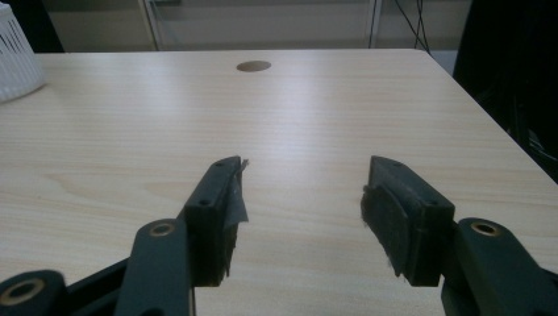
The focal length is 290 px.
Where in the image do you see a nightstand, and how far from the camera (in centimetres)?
not visible
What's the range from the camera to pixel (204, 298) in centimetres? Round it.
14
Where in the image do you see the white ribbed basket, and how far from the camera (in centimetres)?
(16, 55), 36 cm
